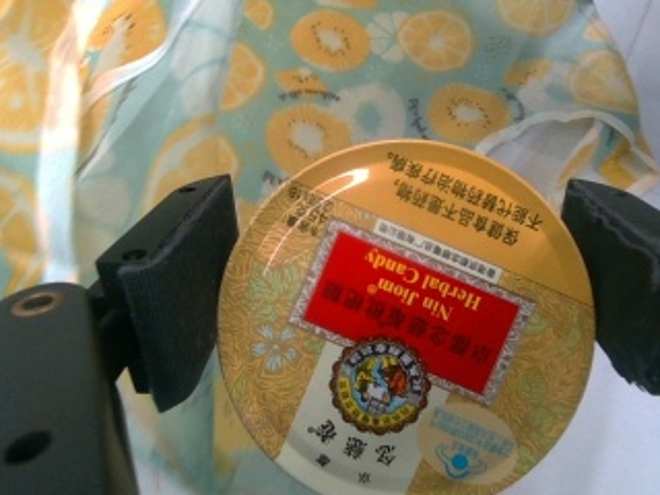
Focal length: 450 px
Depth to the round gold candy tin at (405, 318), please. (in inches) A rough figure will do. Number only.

3

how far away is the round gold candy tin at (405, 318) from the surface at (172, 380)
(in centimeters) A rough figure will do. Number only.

4

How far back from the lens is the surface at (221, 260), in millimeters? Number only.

94

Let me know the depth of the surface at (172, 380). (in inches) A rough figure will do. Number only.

3

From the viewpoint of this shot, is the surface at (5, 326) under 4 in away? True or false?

True

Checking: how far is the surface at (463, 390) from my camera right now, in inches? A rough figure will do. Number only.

3

